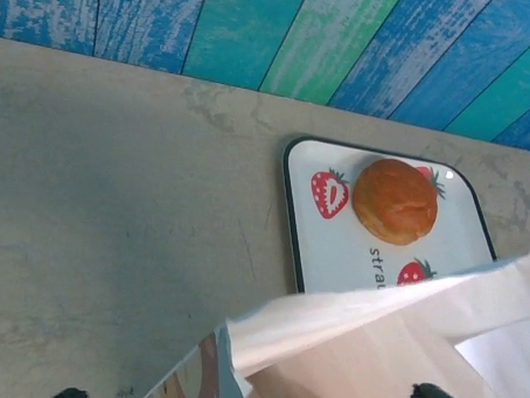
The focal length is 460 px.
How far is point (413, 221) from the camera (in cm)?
46.8
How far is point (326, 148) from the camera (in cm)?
51.0
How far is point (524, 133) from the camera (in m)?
0.673
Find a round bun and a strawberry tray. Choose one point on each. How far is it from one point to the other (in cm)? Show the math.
Round bun: at (396, 201), depth ≈ 46.4 cm
Strawberry tray: at (339, 257), depth ≈ 46.2 cm
Offset across the image ≈ 8.2 cm
Depth offset = 46.4 − 46.2 = 0.2 cm
Total distance = √(offset across the image² + depth offset²) = √(8.2² + 0.2²) = 8.2 cm
